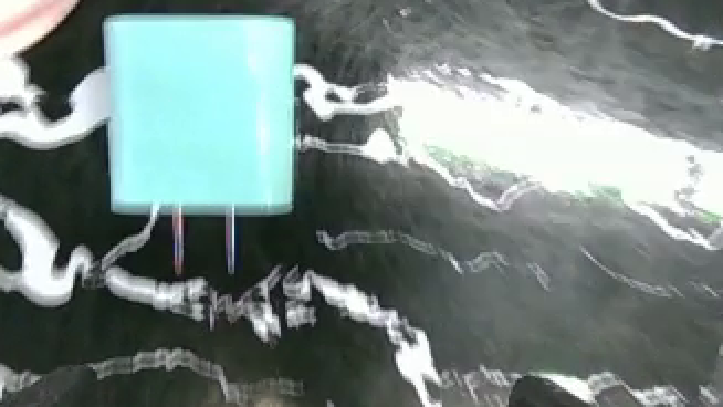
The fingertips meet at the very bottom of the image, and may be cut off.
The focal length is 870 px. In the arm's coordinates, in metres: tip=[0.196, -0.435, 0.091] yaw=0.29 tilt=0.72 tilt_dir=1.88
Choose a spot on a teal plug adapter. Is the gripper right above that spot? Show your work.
Teal plug adapter: pixel (200, 111)
Going straight down, the gripper lands at: (314, 317)
Gap right in the picture ≈ -0.024 m
Gap up in the picture ≈ 0.051 m
Picture right, in the arm's axes = (cos(yaw), sin(yaw)) = (cos(0.29), sin(0.29)) = (0.958, 0.286)
Picture up, in the arm's axes = (-sin(yaw), cos(yaw)) = (-0.286, 0.958)
Move = gap right × picture right + gap up × picture up = -0.024 × (0.958, 0.286) + 0.051 × (-0.286, 0.958) = (-0.038, 0.042) m
Goal = tip + move = (0.196, -0.435) + (-0.038, 0.042) = (0.158, -0.393) m
Length of the move = √((-0.038)² + 0.042²) = 0.057 m
Lined up (within 0.02 m)? 0.057 ≥ 0.02, so no
